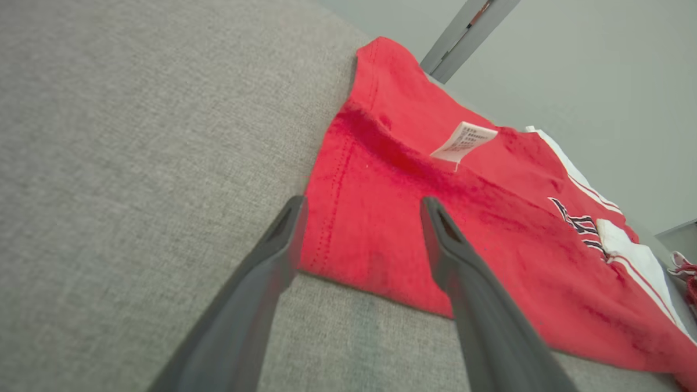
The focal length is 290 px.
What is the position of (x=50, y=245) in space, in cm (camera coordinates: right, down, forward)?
(-9.8, 1.7, 9.0)

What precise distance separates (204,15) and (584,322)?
12.77 inches

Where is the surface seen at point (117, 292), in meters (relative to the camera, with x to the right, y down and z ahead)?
(-0.076, 0.032, 0.093)

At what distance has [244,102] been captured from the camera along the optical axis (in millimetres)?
156

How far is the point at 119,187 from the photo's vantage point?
0.353ft

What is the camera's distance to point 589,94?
1.911ft

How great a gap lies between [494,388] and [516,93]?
0.701 m

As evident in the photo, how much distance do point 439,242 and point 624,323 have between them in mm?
214

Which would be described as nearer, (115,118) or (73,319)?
(73,319)

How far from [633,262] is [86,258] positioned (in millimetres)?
381

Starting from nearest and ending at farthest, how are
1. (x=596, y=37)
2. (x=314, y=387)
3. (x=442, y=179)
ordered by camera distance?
(x=314, y=387)
(x=442, y=179)
(x=596, y=37)

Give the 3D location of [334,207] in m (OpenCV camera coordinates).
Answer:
(-0.007, 0.006, 0.142)

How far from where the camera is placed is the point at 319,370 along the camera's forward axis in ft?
0.357

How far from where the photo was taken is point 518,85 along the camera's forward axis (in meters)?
0.592

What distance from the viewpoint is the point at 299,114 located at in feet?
0.559

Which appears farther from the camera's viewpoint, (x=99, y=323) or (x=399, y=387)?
(x=399, y=387)

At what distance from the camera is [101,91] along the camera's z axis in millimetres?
123

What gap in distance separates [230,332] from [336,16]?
31.0 centimetres

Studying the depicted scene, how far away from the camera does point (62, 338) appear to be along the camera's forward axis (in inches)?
3.22

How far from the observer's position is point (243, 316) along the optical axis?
0.213 ft

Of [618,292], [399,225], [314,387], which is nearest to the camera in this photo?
[314,387]

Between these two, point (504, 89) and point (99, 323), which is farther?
point (504, 89)

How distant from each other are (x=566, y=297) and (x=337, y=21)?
0.300 meters
